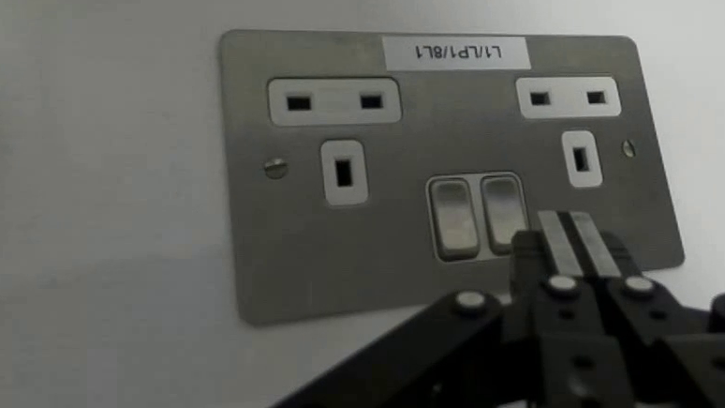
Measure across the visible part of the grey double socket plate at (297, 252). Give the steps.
True span ≈ 14.5 cm
Opposite edges: (226, 179), (660, 148)
Span in the image = √((660 - 226)² + (179 - 148)²) = 435 px
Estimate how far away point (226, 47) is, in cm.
18.8
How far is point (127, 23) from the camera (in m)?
0.18
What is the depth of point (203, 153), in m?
0.18
